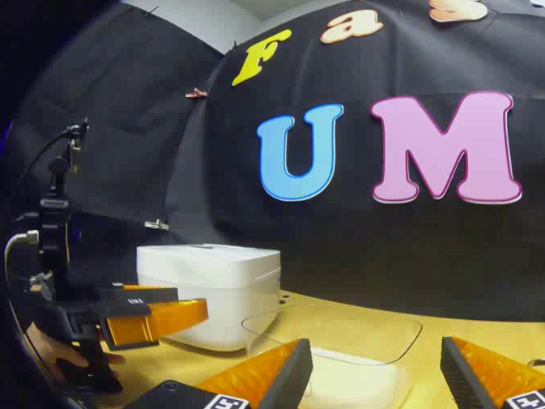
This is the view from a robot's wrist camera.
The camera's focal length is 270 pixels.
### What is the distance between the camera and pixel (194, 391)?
75 mm

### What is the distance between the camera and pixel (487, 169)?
422 mm

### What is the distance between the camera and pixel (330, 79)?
738 mm

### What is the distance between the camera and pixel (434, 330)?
443 mm

